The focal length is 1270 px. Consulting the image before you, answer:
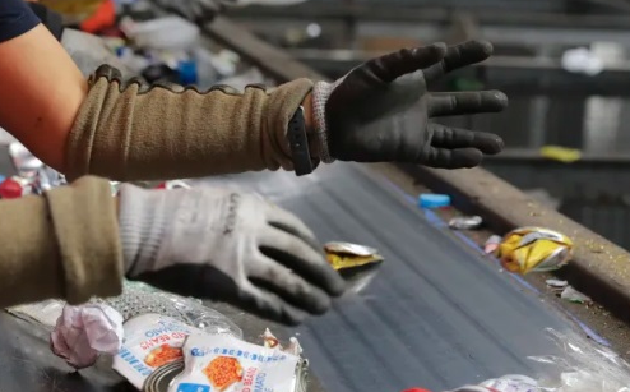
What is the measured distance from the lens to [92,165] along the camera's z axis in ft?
6.03

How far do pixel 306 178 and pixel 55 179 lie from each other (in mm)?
554

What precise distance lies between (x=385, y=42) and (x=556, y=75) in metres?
2.04

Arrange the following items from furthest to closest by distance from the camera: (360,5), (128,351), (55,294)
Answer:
(360,5), (128,351), (55,294)

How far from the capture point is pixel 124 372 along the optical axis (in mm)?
1603

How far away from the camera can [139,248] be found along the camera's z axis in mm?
1256

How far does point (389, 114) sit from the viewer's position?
178 cm

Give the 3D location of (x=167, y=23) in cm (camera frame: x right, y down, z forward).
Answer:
(-48, -56, 417)

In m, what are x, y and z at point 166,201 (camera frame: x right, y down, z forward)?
(-0.15, 0.01, 1.28)

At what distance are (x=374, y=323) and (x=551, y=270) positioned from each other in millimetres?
374

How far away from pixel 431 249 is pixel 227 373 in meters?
0.80

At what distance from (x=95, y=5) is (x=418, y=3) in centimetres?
382

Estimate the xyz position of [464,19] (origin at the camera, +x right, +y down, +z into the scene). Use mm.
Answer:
(681, -799, 5789)

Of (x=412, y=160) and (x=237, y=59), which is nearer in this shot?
(x=412, y=160)

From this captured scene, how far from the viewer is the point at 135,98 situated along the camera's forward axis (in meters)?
1.88

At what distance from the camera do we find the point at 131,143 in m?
1.84

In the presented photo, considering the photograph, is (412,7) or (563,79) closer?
(563,79)

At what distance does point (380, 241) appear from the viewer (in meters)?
2.36

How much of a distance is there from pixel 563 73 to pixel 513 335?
8.12ft

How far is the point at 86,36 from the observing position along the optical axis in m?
3.14

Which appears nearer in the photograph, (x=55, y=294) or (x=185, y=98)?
(x=55, y=294)

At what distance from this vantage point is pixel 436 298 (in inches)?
80.4

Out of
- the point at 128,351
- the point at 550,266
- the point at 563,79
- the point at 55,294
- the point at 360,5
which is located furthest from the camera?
the point at 360,5
